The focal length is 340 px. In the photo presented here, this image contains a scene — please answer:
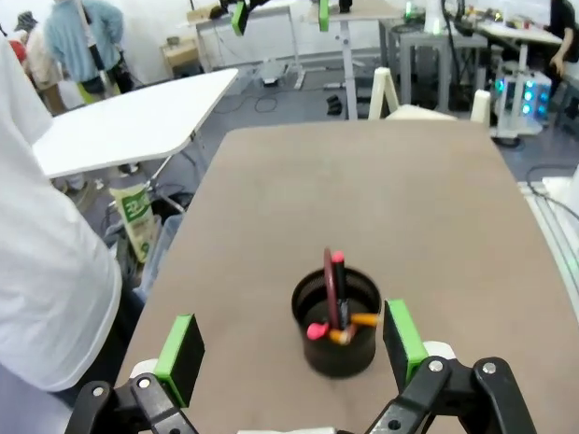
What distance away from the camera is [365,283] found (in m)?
0.314

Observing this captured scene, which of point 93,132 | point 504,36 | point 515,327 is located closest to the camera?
point 515,327

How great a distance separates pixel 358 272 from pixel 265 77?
3381mm

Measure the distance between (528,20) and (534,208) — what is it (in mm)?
1893

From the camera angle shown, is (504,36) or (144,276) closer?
(144,276)

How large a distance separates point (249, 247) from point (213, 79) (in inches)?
34.79

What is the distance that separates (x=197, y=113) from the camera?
92.8cm

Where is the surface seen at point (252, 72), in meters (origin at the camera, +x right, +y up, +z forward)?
(-0.437, 1.721, 3.766)

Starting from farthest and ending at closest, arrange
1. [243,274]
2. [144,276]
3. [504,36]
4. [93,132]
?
[504,36] > [144,276] > [93,132] > [243,274]

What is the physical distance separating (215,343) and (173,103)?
2.953ft

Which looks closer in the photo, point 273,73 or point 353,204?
point 353,204

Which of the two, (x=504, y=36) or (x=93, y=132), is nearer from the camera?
(x=93, y=132)

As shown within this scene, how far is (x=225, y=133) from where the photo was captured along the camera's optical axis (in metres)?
2.814

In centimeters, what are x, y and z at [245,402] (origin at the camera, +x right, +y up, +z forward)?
(-4.9, -20.5, 33.4)

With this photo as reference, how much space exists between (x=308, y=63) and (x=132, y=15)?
237.0 centimetres

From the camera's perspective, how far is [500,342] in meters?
0.326

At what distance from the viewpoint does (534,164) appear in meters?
1.937

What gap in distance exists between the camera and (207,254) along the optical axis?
20.08 inches

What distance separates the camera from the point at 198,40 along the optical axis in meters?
3.099

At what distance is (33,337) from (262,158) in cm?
53.7

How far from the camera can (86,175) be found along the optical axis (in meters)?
2.815

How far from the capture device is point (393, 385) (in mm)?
321

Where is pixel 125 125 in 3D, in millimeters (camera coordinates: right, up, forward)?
(-537, 302, 997)
